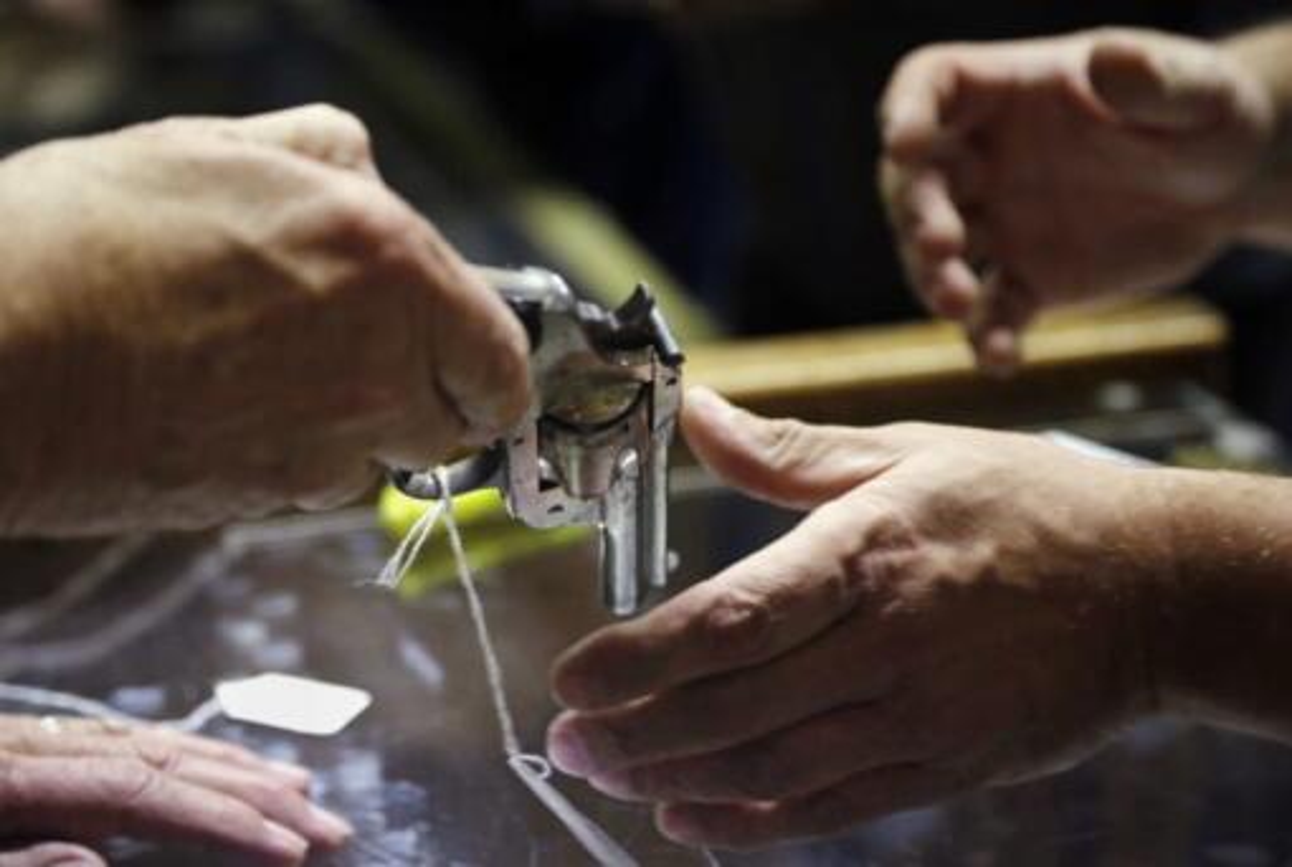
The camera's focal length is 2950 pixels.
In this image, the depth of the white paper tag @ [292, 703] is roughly 0.928 metres.
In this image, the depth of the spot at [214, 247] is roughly 0.732 metres.
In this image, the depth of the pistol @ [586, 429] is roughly 0.799 metres.
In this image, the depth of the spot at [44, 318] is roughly 0.725 metres.
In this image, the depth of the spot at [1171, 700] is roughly 0.843 metres.
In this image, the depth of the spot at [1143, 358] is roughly 1.147 metres.
